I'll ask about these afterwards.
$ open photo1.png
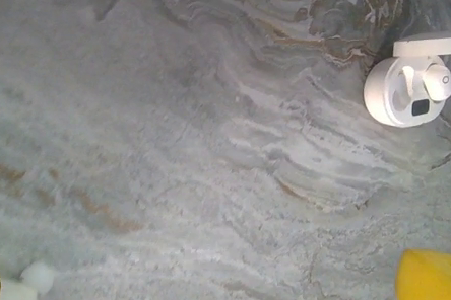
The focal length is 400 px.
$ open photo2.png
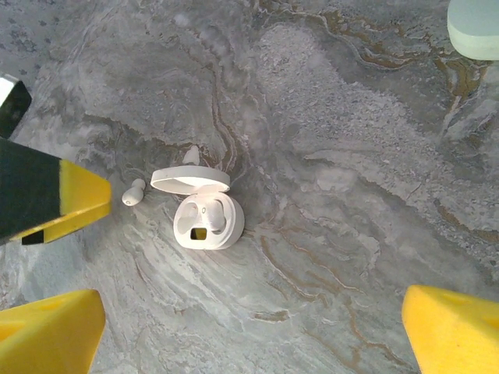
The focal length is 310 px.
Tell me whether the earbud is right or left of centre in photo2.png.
Left
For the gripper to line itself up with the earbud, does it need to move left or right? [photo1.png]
Right
